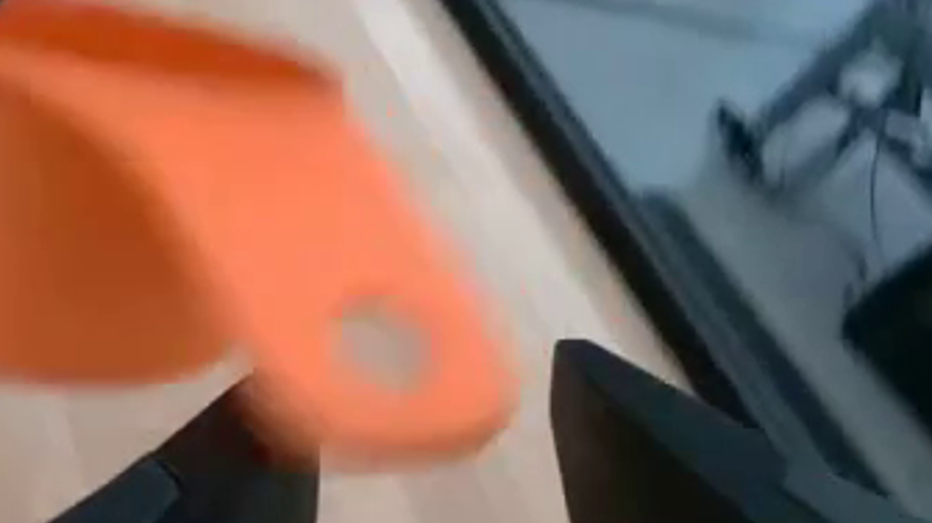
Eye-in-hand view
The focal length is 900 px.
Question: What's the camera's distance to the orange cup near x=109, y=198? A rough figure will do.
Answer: 117 mm

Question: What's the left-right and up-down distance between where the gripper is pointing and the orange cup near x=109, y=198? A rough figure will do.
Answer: 41 mm to the left; 17 mm up

